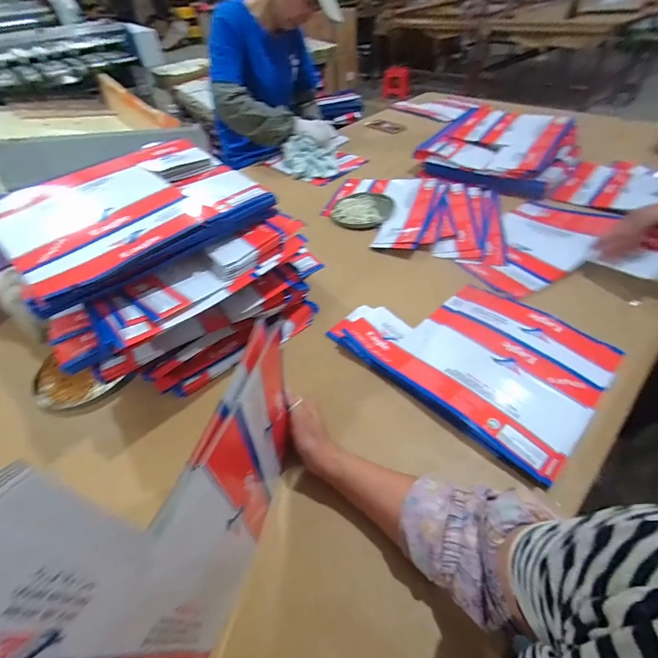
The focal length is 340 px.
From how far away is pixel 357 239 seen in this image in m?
0.844

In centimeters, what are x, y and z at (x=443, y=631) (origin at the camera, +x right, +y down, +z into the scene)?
(11.1, 29.5, 33.2)

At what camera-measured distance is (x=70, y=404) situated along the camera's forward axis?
0.548m

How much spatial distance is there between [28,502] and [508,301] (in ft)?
2.220

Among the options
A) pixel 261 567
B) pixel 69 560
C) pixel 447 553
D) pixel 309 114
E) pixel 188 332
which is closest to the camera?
pixel 69 560

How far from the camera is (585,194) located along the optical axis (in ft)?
2.930

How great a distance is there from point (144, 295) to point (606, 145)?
4.994 feet

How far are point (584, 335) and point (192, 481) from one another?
62.2cm

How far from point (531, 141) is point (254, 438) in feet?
3.556

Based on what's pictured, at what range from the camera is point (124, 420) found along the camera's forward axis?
524 millimetres

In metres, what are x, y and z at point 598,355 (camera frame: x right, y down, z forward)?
(0.439, 0.043, 0.554)

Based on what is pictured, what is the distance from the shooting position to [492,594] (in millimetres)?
302

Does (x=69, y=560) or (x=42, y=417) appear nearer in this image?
(x=69, y=560)

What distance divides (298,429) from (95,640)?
26.4 centimetres

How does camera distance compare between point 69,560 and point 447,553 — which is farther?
point 447,553

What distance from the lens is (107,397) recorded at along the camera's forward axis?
1.838ft

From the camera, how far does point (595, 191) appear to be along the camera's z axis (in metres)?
0.870

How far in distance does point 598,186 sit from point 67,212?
114.7 cm

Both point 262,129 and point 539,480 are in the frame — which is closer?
point 539,480

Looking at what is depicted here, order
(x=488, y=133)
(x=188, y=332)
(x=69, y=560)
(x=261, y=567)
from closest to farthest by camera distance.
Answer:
(x=69, y=560)
(x=261, y=567)
(x=188, y=332)
(x=488, y=133)

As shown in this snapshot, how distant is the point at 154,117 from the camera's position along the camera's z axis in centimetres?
199.9

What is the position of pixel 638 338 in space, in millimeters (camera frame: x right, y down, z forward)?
(481, 15, 529)

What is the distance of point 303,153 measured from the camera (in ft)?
3.699
